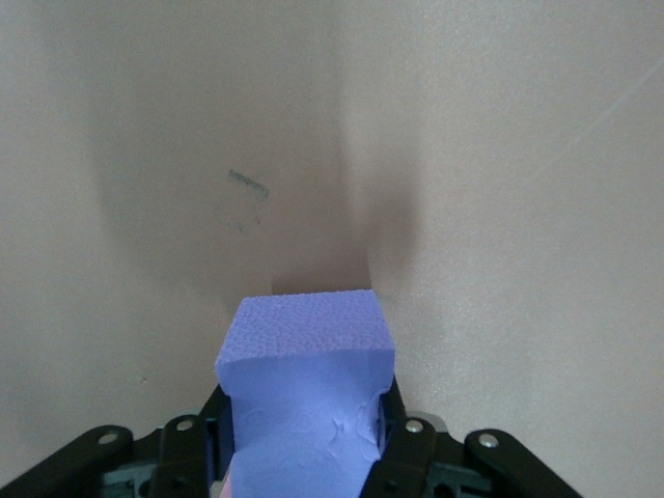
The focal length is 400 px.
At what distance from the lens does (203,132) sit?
0.581 ft

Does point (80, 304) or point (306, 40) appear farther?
point (80, 304)

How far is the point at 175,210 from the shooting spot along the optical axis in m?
0.19

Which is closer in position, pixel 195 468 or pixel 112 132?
pixel 195 468

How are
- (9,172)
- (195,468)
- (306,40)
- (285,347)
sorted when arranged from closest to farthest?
1. (195,468)
2. (285,347)
3. (306,40)
4. (9,172)

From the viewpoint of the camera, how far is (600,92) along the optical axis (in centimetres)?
16.0

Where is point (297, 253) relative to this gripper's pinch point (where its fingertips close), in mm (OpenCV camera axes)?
(-7, -62, 23)

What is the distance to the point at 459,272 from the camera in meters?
0.18

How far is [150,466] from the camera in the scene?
4.14 inches

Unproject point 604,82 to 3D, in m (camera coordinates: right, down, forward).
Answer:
(0.107, -0.068, 0.159)

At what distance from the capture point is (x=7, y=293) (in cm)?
20.6

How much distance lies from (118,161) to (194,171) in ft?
0.12

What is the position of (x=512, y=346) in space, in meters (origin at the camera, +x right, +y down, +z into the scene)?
(0.084, 0.044, 0.190)

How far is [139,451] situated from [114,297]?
0.11m

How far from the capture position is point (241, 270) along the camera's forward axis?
0.629ft

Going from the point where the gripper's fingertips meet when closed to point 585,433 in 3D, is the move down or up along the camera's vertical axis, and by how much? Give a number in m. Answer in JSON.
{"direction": "down", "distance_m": 0.027}

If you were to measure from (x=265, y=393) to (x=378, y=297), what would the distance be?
7.6 centimetres

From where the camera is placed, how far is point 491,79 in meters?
0.16

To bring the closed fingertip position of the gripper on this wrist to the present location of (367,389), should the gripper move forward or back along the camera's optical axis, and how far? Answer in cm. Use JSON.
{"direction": "back", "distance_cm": 3.1}

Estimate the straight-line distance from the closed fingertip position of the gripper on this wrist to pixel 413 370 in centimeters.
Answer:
5.9

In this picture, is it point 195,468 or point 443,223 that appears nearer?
point 195,468

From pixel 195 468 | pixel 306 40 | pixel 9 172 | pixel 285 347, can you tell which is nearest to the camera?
pixel 195 468

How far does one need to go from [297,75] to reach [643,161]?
0.15m

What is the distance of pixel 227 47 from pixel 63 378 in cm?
19.1

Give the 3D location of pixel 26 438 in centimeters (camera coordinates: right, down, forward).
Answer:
(-17.6, 10.5, 22.8)

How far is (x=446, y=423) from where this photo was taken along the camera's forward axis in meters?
0.20
